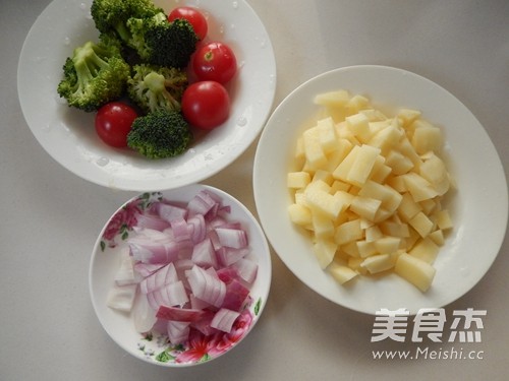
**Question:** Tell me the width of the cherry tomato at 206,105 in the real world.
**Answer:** Approx. 3.1 cm.

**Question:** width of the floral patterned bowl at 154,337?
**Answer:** Approx. 12.0 cm.

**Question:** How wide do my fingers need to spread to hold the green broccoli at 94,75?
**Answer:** Approx. 5.0 cm.

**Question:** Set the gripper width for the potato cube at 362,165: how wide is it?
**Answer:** Approx. 1.2 cm.

